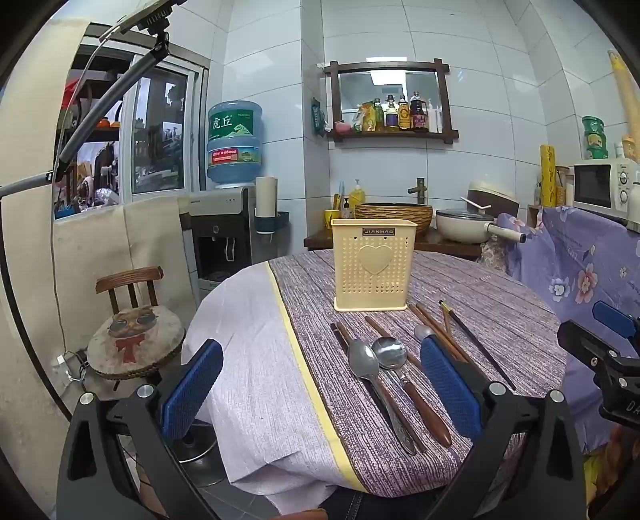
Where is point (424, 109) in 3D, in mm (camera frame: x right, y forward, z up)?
(560, 1038, 866)

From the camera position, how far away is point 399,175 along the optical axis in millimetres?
1289

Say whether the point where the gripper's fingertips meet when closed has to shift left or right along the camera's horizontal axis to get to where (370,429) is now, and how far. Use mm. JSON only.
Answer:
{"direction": "right", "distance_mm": 46}

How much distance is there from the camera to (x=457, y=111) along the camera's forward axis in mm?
1052

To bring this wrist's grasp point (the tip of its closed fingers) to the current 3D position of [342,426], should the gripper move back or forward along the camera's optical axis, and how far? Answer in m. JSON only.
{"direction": "forward", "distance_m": 0.066}

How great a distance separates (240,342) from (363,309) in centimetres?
21.2

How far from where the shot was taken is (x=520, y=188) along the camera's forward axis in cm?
105.5

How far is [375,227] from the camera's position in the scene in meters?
0.373

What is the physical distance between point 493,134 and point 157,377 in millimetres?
1862

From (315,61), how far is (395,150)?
0.718 m

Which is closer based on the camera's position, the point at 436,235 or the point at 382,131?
the point at 436,235

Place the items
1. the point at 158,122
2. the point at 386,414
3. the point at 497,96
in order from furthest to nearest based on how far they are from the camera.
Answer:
the point at 497,96, the point at 158,122, the point at 386,414

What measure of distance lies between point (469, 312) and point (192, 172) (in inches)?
48.73

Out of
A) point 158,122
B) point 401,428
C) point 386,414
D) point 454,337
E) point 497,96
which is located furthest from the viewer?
point 497,96

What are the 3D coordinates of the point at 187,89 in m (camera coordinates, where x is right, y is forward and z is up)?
(-0.660, 0.838, 0.889)

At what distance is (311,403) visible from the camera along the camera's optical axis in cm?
22.6

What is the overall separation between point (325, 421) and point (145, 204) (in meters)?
0.989

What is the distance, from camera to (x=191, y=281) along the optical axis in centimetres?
106.1

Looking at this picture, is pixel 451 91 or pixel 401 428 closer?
pixel 401 428

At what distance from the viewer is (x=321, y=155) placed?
124.9 centimetres

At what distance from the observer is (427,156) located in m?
1.205

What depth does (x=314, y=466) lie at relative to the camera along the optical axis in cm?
15.6

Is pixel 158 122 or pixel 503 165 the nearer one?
pixel 158 122

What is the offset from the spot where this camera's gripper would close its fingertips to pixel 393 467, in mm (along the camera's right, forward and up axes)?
(60, 15, -128)

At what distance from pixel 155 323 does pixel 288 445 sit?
57.6cm

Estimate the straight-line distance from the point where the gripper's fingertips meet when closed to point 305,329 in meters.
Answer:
0.248

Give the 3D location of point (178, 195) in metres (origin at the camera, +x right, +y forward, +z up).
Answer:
(-0.661, 0.966, 0.342)
